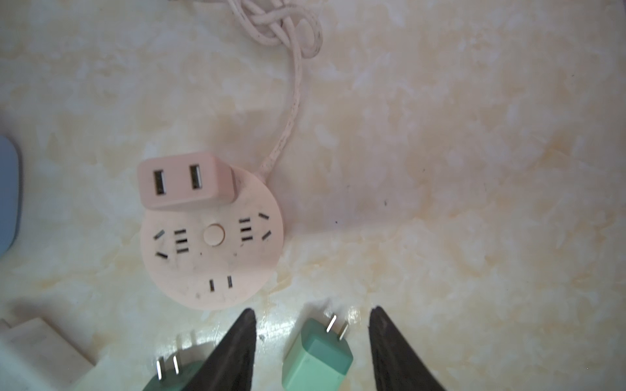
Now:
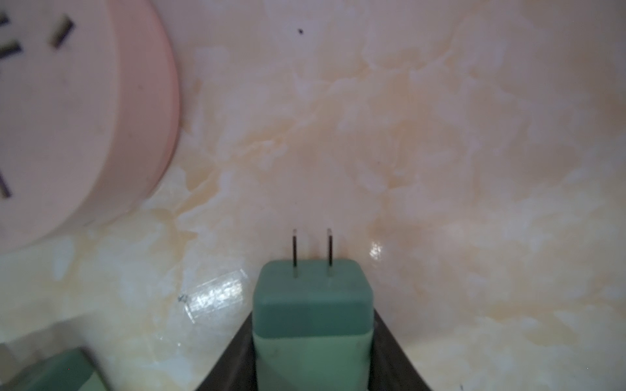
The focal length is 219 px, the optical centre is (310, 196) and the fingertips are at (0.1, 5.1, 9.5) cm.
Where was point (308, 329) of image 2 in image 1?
[323, 359]
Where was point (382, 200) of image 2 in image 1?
[364, 298]
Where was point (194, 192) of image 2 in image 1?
[279, 283]
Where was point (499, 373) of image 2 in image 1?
out of view
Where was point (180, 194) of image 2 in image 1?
[272, 284]
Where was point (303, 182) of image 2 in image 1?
[329, 285]
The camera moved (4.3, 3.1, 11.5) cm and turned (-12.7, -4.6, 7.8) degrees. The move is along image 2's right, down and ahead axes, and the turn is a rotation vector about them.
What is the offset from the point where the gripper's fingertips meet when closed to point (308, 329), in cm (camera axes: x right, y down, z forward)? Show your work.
In image 1: (323, 359)
Lens distortion: small, but non-square pixels can throw off triangulation
Depth ≈ 7.0 cm
Right of the camera ≈ -0.1 cm
Down from the camera ≈ 4.0 cm
From the fingertips = (right, down, depth) - fingertips = (-0.1, 4.0, 7.0) - (0.1, 5.1, 9.5) = (-0.2, -1.1, -2.5) cm
If I closed now, would that point be between the fingertips? no
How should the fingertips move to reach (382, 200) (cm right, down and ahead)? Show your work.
In image 1: (364, 298)
Lens distortion: small, but non-square pixels can throw off triangulation
Depth ≈ 9.3 cm
Right of the camera = (x - centre x) × depth / focal length = (382 - 310) × 9.3 / 219 = 3.1 cm
Down from the camera = (y - centre y) × depth / focal length = (200 - 196) × 9.3 / 219 = 0.2 cm
From the fingertips = (right, down, depth) - fingertips = (3.1, 0.2, 9.3) - (0.1, 5.1, 9.5) = (3.0, -4.9, -0.2) cm
If I closed now, would that point be between the fingertips? no
